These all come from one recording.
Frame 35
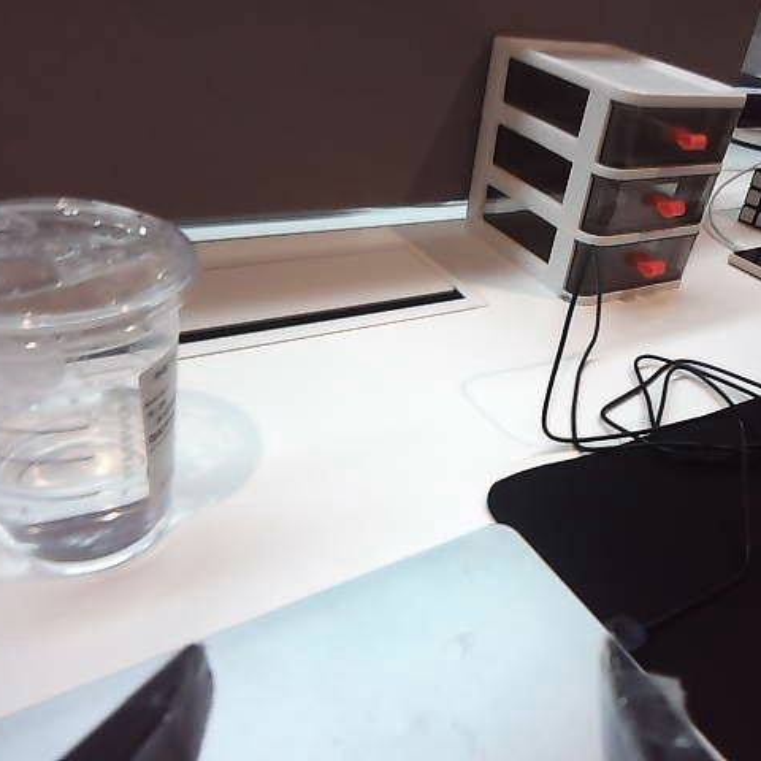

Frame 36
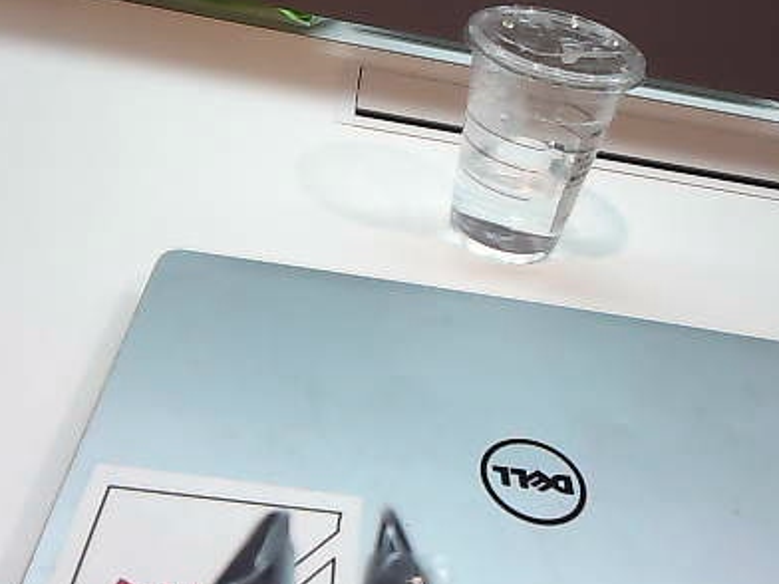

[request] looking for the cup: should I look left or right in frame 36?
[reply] Right
